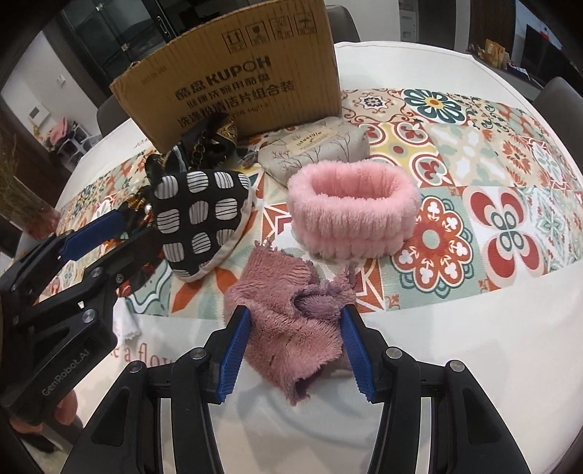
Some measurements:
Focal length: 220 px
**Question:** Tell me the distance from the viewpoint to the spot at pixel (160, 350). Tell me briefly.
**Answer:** Looks like 16.4 centimetres.

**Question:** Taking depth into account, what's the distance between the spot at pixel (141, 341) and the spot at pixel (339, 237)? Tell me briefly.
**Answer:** That's roughly 20.7 centimetres.

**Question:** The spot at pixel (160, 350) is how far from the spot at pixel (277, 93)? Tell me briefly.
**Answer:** Roughly 27.3 centimetres.

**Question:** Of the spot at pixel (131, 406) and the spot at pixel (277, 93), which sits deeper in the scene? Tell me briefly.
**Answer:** Farther: the spot at pixel (277, 93)

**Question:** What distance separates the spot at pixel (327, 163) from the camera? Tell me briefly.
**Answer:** It's roughly 13.7 centimetres from the lens.

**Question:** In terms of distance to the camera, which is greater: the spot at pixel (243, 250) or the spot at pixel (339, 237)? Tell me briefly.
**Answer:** The spot at pixel (243, 250) is farther.

